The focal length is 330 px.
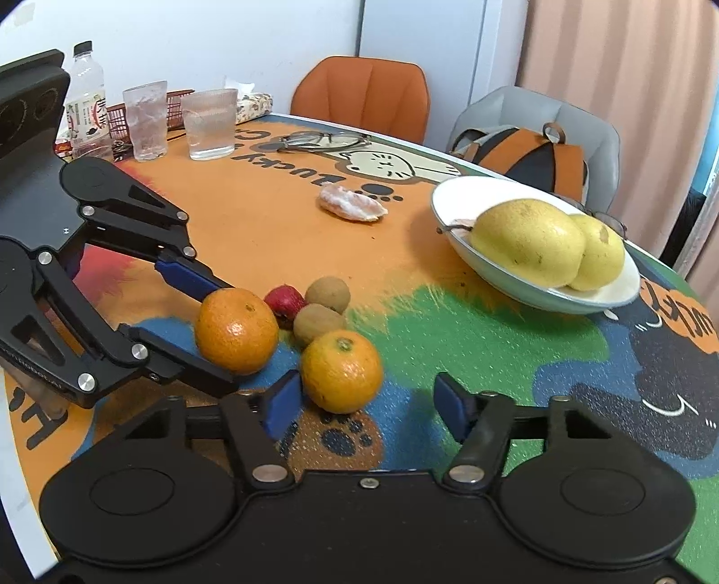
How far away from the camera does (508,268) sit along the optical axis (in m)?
0.201

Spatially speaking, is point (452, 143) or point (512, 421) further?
point (452, 143)

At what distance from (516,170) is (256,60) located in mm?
807

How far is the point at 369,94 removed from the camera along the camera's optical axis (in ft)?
3.315

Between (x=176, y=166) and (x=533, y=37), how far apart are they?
1459mm

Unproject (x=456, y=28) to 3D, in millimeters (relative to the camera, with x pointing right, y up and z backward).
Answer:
(291, 885, -813)

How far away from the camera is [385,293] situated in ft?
0.747

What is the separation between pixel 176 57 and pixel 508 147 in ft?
2.815

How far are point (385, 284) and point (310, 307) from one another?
7.3 centimetres

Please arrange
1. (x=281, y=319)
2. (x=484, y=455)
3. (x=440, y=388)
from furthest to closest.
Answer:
(x=281, y=319) > (x=440, y=388) > (x=484, y=455)

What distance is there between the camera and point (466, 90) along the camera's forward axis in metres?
0.925

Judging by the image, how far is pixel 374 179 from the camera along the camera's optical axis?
1.261ft

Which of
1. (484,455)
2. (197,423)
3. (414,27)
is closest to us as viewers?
(484,455)

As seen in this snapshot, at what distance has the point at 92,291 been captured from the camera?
0.194m

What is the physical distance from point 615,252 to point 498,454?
0.229 m

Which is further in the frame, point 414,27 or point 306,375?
point 414,27

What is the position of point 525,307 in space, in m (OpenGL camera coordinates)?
(0.118, -0.009, -0.233)

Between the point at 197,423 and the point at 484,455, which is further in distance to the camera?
the point at 197,423

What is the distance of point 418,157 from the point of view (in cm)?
48.5

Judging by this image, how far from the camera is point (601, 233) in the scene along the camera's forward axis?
0.210 metres

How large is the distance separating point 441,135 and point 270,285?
40.80 inches

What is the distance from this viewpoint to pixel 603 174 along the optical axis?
59.1cm

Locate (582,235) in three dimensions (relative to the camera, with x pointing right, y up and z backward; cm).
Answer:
(14.2, 4.1, -18.7)
